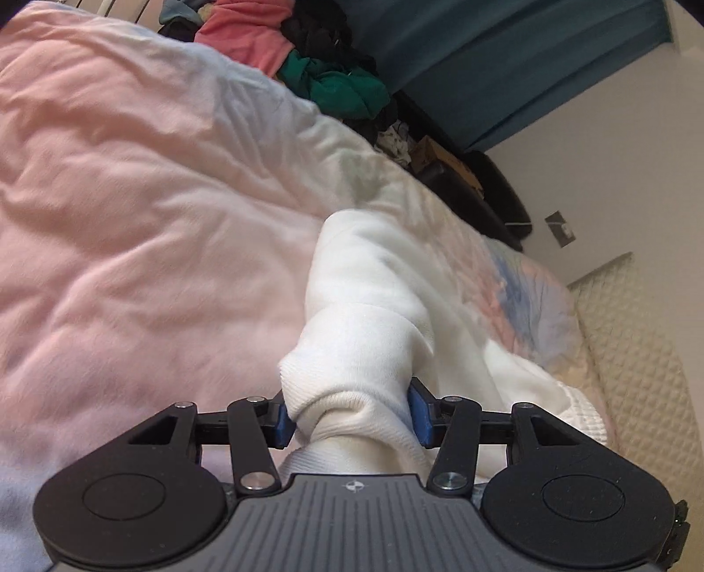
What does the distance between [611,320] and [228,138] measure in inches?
53.29

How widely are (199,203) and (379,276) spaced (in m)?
0.114

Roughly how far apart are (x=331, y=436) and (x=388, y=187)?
32.1 centimetres

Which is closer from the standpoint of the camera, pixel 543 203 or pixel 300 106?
pixel 300 106

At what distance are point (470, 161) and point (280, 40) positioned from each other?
118.0cm

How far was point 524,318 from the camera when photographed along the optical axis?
0.639 meters

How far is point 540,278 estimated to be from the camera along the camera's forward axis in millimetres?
712

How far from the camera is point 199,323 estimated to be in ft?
0.476

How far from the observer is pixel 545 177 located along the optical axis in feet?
4.398

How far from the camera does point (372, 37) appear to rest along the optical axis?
37.80 inches

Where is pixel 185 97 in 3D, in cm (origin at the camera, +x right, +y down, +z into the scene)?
(-13.0, -15.5, 18.6)

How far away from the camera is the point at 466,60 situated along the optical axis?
3.605ft

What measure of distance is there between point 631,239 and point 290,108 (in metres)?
1.444

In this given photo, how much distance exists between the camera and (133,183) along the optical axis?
138 mm

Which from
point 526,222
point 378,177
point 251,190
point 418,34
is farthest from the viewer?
point 526,222

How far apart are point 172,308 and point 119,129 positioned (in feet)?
0.404

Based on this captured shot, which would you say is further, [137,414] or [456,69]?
[456,69]

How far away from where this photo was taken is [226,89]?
0.219m

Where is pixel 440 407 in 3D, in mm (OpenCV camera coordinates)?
(28, 36, 105)

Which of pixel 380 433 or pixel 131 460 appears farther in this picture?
pixel 380 433

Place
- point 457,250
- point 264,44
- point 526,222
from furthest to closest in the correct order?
1. point 526,222
2. point 264,44
3. point 457,250

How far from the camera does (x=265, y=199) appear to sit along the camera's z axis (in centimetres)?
21.9

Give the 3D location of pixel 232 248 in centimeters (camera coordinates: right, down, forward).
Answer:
(-7.3, -3.2, 18.0)
